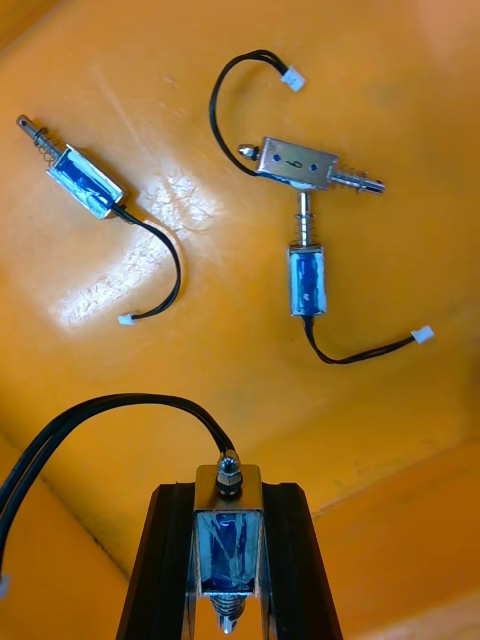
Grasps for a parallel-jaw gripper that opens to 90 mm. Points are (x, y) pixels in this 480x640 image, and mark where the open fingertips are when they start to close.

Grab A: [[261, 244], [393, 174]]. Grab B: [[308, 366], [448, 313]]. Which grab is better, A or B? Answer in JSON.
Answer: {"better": "A", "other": "slips"}

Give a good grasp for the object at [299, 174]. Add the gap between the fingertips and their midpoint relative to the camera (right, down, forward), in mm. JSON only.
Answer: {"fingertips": [[255, 246], [403, 179]], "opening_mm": 68, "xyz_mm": [42, -42, 170]}

